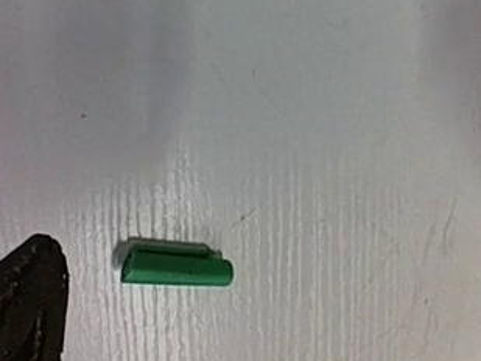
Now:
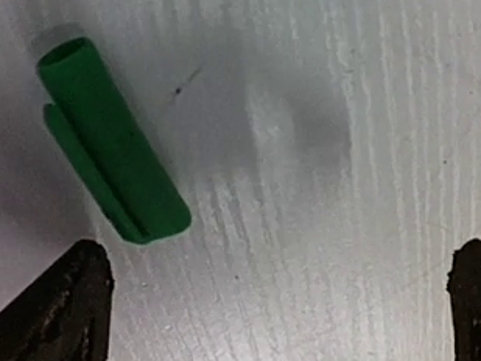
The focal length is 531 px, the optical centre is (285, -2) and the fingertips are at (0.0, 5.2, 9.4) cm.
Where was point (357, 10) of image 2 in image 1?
[329, 190]
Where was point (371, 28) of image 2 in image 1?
[335, 200]
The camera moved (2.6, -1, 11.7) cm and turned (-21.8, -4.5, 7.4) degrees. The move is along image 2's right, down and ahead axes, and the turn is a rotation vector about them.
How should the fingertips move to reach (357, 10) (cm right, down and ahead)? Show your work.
In image 1: (329, 190)
Lens distortion: too large to triangulate
Depth by eye ~ 11.2 cm
Right of the camera = (x - centre x) * depth / focal length = (357 - 285) * 11.2 / 531 = 1.5 cm
Down from the camera = (y - centre y) * depth / focal length = (10 - (-2)) * 11.2 / 531 = 0.3 cm
From the fingertips = (right, down, depth) - fingertips = (1.5, 0.3, 11.2) - (0.0, 5.2, 9.4) = (1.5, -4.9, 1.8) cm
Between the fingers? no
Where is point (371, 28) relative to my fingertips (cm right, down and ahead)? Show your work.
In image 1: (335, 200)
Lens distortion: too large to triangulate
Depth by eye ~ 11.5 cm
Right of the camera = (x - centre x) * depth / focal length = (371 - 285) * 11.5 / 531 = 1.9 cm
Down from the camera = (y - centre y) * depth / focal length = (28 - (-2)) * 11.5 / 531 = 0.6 cm
From the fingertips = (right, down, depth) - fingertips = (1.9, 0.6, 11.5) - (0.0, 5.2, 9.4) = (1.9, -4.6, 2.1) cm
Between the fingers? no
